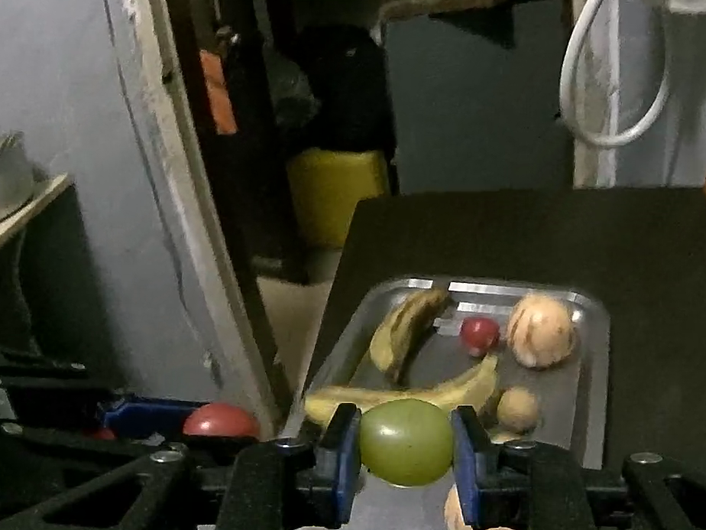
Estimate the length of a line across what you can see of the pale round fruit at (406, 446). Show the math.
Real span ≈ 2.2 cm
Endpoints: (406, 399), (406, 486)
Span in the image = 486 - 399 = 87 px
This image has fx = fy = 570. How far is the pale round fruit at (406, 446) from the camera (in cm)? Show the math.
Depth = focal length × real span / span in the image = 570 × 2.2 / 87 = 14.4 cm
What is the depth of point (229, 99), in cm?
158.5
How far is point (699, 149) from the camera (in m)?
0.734
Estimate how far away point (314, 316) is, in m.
1.749
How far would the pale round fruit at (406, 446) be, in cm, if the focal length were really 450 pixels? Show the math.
Depth = focal length × real span / span in the image = 450 × 2.2 / 87 = 11.4 cm
